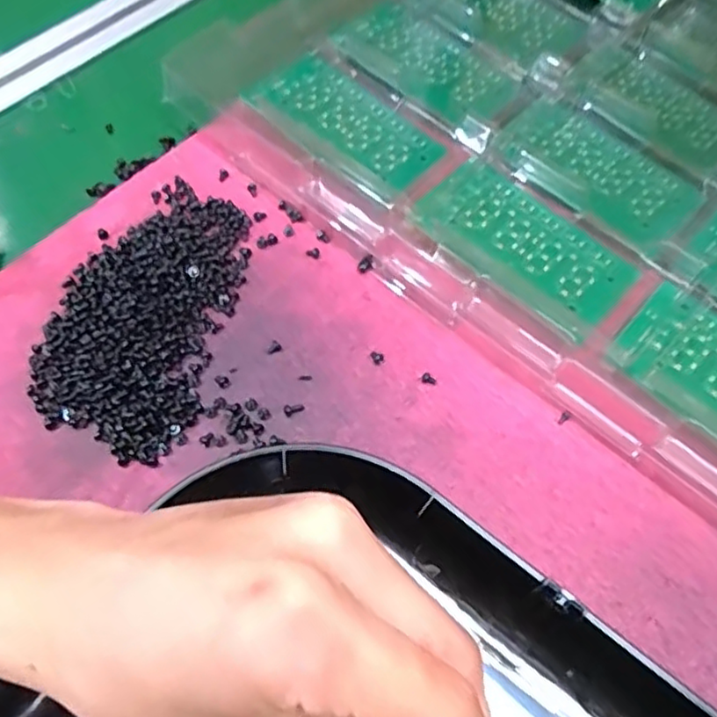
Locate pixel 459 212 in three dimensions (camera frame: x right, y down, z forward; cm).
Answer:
(5.1, -7.3, 32.4)

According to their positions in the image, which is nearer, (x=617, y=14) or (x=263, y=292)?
(x=263, y=292)

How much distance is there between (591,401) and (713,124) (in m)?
0.201

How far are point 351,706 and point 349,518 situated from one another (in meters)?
0.039

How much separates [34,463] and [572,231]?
272mm

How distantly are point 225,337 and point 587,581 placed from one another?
186 millimetres

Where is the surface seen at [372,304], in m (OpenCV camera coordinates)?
(0.007, -0.026, 0.312)

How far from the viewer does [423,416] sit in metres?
0.286

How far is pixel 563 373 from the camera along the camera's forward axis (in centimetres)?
29.1

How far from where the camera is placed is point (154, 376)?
0.284 metres

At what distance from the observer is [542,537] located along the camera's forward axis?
0.867ft

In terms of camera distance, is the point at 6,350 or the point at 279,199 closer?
the point at 6,350

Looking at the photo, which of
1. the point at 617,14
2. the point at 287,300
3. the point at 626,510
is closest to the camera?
the point at 626,510

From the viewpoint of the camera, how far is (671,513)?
26.8 cm

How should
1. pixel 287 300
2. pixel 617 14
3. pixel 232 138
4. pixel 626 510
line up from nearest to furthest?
1. pixel 626 510
2. pixel 287 300
3. pixel 232 138
4. pixel 617 14

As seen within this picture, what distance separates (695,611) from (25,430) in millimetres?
283

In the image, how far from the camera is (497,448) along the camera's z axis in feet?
0.920

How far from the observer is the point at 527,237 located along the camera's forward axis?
1.052 ft

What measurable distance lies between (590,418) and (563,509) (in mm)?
43

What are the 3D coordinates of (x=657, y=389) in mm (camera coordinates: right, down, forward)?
(130, 14, 281)

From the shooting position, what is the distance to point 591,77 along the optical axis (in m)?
0.375

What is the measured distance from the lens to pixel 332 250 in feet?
1.061

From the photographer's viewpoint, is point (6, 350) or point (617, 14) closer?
point (6, 350)
